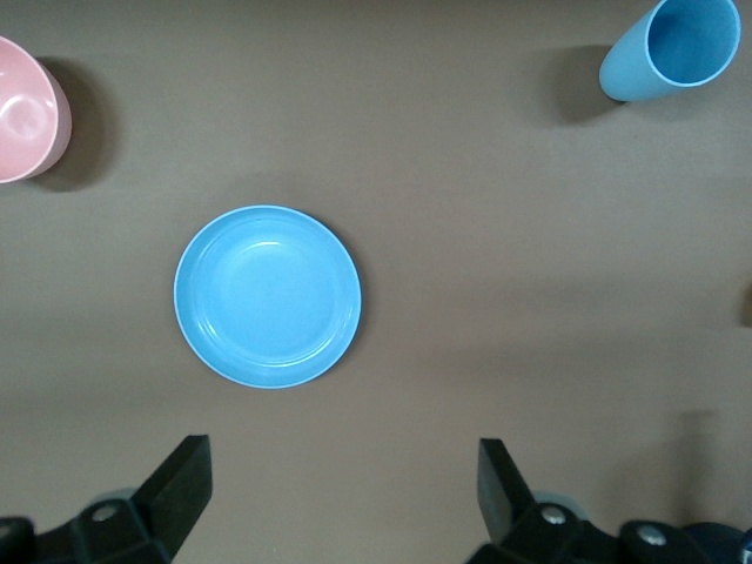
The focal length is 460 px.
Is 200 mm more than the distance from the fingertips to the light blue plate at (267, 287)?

nope

